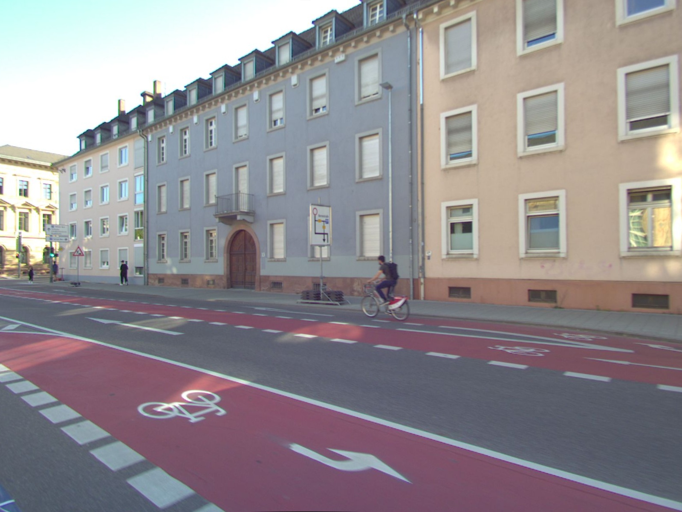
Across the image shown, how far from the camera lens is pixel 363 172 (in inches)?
753

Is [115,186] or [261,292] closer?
[261,292]

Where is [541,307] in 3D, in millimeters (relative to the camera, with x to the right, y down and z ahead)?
(6470, 1612, 14326)

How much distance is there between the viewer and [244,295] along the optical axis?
69.3ft

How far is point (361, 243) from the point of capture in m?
19.1

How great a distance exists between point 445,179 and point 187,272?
1792cm

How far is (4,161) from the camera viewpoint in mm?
56310

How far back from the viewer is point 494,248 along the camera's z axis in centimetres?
1560

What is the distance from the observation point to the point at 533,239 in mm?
15047

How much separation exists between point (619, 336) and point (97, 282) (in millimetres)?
36982

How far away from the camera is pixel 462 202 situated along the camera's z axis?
1629 cm

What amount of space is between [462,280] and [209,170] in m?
16.9

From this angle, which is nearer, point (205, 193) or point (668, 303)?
point (668, 303)

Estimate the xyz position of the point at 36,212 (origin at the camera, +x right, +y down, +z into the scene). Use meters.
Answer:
(-45.34, -6.24, 59.83)

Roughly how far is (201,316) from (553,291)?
36.7ft

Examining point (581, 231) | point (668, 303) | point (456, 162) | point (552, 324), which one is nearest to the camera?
point (552, 324)

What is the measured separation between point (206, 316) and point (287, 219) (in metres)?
10.4

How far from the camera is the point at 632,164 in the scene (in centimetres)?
1322

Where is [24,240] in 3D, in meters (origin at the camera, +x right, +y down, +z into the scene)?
(-45.94, -2.21, 58.32)

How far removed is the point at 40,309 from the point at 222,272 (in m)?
11.6

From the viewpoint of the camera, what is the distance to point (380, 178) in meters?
18.4

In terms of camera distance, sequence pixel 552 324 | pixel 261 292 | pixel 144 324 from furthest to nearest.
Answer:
pixel 261 292, pixel 552 324, pixel 144 324

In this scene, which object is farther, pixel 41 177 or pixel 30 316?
pixel 41 177
